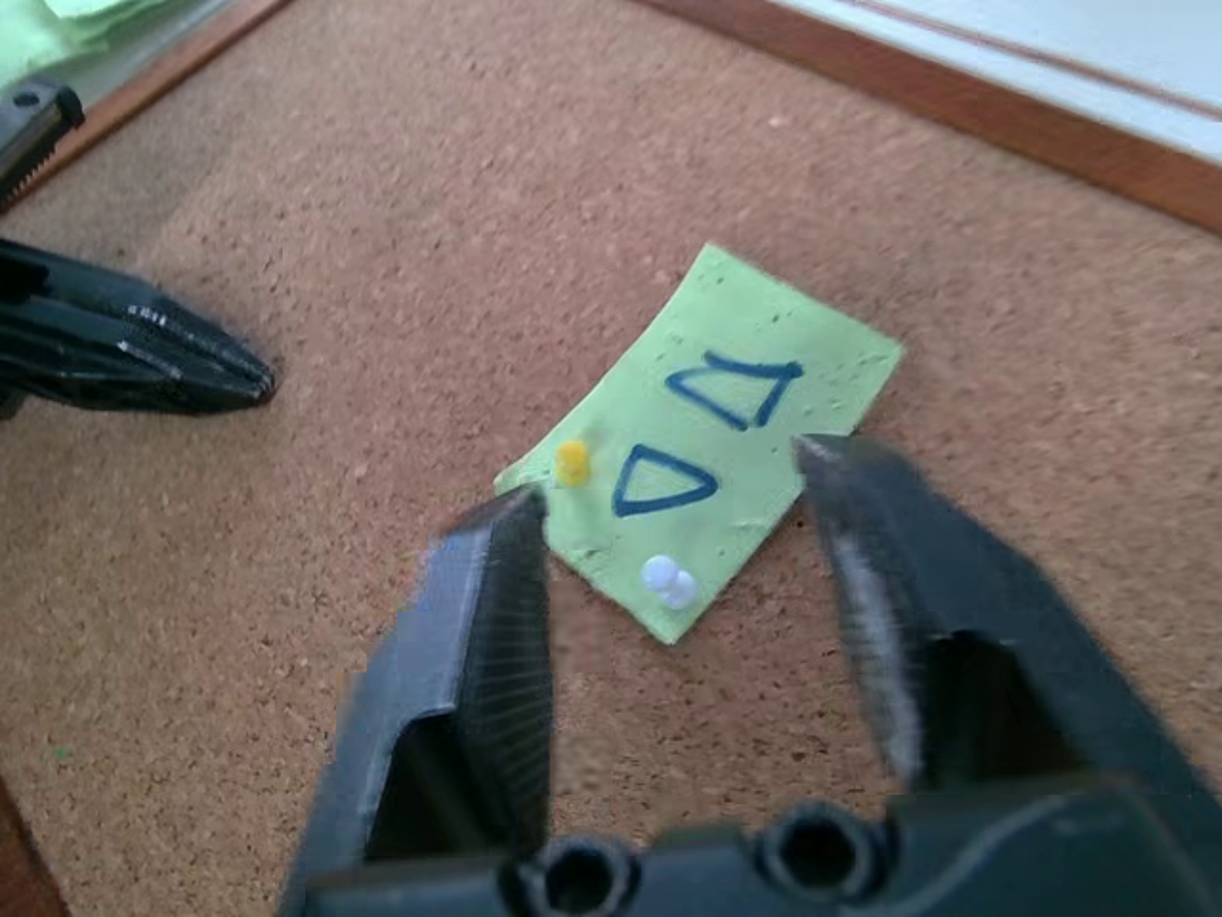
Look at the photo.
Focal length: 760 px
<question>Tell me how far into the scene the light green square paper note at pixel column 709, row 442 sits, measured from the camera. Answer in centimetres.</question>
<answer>16.7 cm.</answer>
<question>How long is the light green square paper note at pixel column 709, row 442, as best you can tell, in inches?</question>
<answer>3.3 in.</answer>
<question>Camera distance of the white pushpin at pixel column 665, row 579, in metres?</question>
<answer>0.154 m.</answer>
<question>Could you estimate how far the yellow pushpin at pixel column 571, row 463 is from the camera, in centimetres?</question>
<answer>16.9 cm.</answer>
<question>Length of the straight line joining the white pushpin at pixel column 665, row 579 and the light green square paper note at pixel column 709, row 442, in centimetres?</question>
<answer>3.3 cm.</answer>
